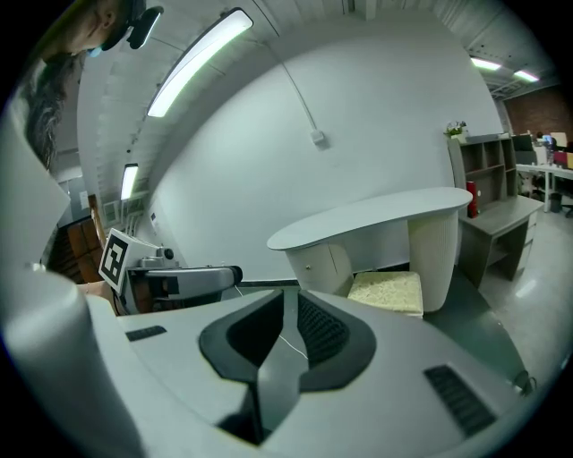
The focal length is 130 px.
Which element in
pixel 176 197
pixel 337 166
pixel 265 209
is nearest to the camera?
pixel 337 166

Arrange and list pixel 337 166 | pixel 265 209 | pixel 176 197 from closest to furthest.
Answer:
pixel 337 166, pixel 265 209, pixel 176 197

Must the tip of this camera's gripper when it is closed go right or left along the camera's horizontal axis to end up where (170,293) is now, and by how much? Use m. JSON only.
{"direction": "left", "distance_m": 0.117}

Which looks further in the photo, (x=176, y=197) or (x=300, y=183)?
(x=176, y=197)

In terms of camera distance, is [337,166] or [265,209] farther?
[265,209]

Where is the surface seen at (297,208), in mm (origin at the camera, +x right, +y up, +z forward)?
(83, 157, 1174)

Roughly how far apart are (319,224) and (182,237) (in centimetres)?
231.0

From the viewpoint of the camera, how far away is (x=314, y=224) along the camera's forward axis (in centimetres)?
83.1

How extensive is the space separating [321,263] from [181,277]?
64.7cm

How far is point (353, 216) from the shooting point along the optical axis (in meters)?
0.71

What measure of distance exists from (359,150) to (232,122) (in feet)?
4.00

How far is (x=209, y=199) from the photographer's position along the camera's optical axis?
4.862 feet

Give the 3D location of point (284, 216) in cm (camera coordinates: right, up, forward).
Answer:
(-3.7, 9.1, 123.7)

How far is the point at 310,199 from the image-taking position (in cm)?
111.3

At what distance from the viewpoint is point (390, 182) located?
85.4 cm

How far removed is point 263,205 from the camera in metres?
1.27

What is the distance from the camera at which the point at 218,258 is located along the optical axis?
1746 millimetres

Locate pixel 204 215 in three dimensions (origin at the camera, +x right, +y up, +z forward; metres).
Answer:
(-1.086, 0.151, 1.589)

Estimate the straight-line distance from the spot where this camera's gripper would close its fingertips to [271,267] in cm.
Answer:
143.6

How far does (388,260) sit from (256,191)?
1.38 meters

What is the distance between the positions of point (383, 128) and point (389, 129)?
4.9cm

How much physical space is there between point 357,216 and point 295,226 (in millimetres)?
432

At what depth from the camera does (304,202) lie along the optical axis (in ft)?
3.73

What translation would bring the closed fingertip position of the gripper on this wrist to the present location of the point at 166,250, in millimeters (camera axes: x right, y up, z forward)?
(-180, 17, 60)

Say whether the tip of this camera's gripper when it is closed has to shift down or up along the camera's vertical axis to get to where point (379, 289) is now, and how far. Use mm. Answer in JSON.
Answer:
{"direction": "down", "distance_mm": 246}

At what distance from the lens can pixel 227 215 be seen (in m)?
1.45
